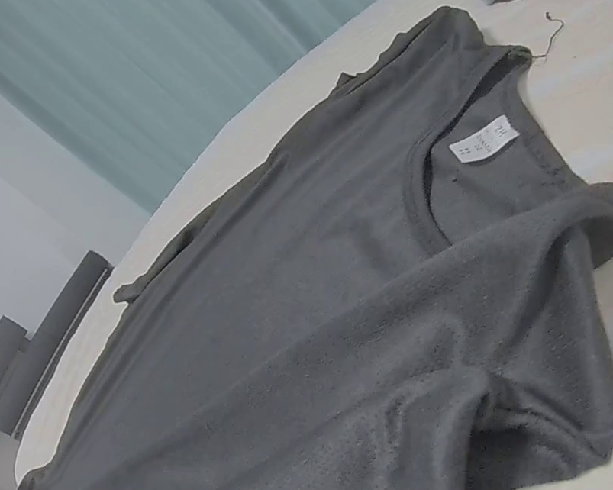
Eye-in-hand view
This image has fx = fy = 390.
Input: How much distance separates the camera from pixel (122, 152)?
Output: 238.2 centimeters
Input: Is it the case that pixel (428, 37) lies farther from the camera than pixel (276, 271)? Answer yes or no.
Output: yes
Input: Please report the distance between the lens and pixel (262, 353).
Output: 20.6 centimeters
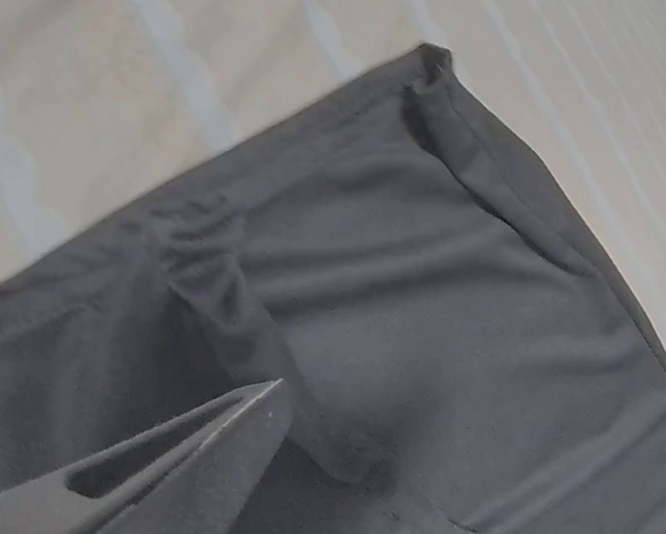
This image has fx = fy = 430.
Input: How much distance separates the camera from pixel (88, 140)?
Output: 15.2 centimeters
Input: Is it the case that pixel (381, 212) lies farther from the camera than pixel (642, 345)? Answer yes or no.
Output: no
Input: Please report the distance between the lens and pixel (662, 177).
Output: 37.8 centimeters
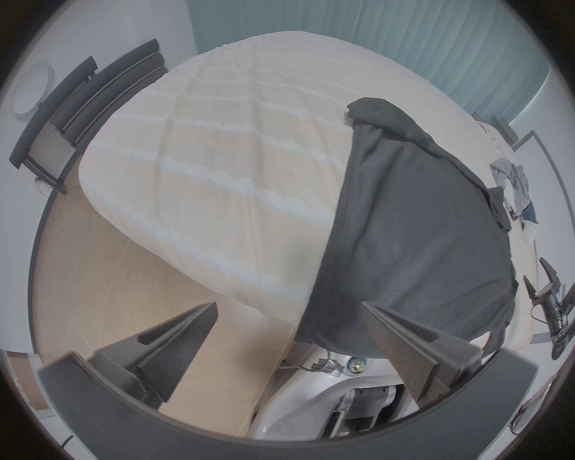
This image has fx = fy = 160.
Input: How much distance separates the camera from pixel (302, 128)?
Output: 18.8 centimeters
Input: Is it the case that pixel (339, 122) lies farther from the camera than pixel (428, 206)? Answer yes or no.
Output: yes
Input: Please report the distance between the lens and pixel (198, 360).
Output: 42.9 centimeters
